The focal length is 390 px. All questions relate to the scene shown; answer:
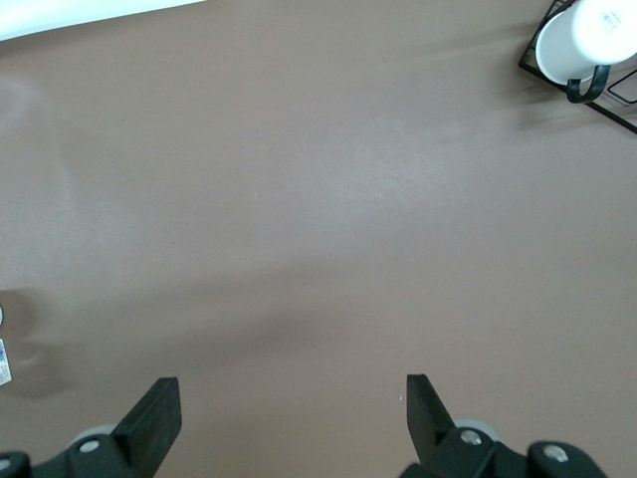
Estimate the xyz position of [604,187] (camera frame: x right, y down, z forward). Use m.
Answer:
(0.438, -0.082, 0.588)

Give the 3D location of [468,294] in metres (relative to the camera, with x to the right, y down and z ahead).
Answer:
(0.233, 0.085, 0.608)

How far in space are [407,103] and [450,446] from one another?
0.562 metres

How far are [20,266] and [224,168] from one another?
14.79 inches

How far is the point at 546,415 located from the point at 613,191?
0.371 meters

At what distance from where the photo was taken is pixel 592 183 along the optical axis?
589 mm

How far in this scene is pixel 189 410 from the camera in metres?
0.638

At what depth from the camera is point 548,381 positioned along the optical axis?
614mm

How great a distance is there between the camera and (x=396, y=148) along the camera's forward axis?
59.4 centimetres

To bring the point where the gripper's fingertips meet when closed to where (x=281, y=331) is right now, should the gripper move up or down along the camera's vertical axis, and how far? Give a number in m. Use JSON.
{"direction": "down", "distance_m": 0.087}

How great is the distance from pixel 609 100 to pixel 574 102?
0.405ft

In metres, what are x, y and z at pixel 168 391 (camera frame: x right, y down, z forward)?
(-0.055, 0.055, 0.138)

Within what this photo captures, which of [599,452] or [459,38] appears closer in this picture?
[459,38]

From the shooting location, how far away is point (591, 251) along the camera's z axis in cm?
59.6

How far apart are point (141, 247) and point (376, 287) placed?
383mm

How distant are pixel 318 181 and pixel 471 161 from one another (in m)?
0.237

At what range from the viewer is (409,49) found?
58.1 cm

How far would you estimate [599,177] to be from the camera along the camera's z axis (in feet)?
1.928

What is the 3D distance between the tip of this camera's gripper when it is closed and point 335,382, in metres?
0.495

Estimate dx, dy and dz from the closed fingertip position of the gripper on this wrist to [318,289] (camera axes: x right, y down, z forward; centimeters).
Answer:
(0.6, 1.8, 45.2)

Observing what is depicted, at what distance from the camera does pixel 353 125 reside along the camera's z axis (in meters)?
0.593

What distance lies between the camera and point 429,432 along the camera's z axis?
11.8 cm

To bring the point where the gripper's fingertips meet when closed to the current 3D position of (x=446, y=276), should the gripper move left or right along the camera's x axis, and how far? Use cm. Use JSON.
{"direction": "right", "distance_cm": 20.9}
